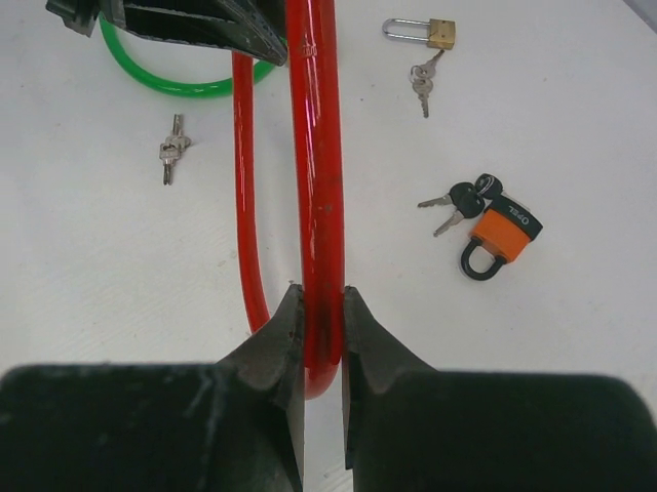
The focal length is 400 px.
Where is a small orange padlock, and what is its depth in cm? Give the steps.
Pixel: (507, 228)
Edge pixels: (465, 272), (524, 207)
Size in pixels = √((524 − 465)² + (272 − 207)²) = 88 px
Actual size ≈ 7.3 cm
Distance from the camera = focal length × actual size ÷ size in pixels = 400 × 7.3 ÷ 88 = 33.2 cm
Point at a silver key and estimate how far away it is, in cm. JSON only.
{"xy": [423, 86], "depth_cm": 39.0}
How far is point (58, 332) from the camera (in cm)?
31.3
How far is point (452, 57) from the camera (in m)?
0.404
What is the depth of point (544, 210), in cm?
35.6
